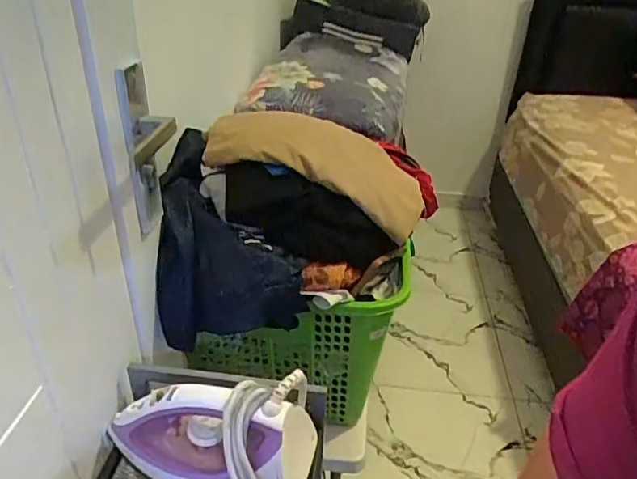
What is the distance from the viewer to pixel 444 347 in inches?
68.03

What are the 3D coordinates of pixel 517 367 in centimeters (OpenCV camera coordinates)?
(62.9, 40.4, 166.0)

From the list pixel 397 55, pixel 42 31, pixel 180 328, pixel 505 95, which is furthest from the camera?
pixel 505 95

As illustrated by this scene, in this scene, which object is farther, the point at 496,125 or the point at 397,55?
the point at 496,125

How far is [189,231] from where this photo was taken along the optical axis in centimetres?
70.4

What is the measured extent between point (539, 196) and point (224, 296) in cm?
121.5

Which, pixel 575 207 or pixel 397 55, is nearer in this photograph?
pixel 575 207

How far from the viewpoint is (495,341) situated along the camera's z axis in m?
1.75

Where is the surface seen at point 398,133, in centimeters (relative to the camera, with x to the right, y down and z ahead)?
(19.1, -25.4, 125.9)

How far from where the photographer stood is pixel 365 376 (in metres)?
0.90

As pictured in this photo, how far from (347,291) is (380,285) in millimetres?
136

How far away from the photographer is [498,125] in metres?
2.23

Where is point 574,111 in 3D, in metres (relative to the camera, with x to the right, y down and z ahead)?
(0.851, -0.426, 1.749)

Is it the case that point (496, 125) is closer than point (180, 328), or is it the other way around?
point (180, 328)

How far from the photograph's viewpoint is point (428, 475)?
1.33 m

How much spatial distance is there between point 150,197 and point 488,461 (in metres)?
1.16

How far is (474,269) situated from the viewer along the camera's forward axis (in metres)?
2.16

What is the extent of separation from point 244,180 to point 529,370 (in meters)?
1.28

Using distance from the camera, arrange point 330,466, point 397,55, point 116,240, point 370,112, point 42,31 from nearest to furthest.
1. point 42,31
2. point 116,240
3. point 330,466
4. point 370,112
5. point 397,55

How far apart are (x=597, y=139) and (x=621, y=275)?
663 millimetres

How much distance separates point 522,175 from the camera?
1.72m

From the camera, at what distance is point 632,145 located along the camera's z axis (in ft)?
5.25

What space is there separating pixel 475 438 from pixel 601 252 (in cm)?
59.1
